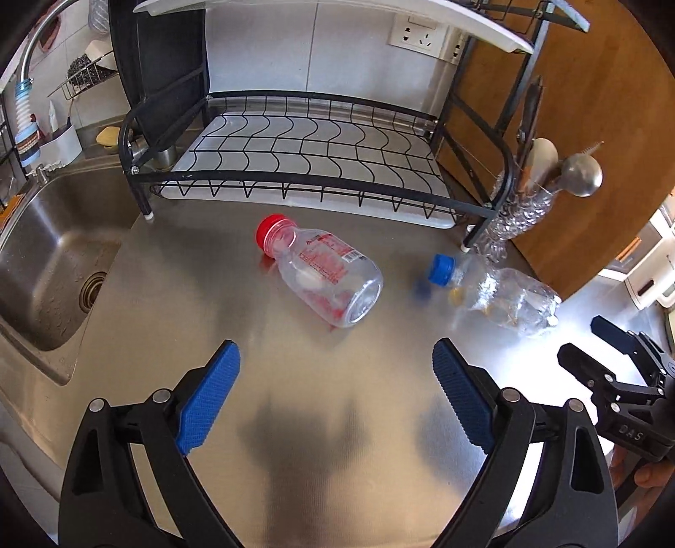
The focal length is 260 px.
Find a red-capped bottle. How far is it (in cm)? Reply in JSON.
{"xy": [325, 276], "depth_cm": 18.4}
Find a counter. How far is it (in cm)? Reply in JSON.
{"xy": [296, 420], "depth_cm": 17.5}
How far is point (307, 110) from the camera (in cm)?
37.3
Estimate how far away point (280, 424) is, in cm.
17.1
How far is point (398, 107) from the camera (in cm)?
36.7
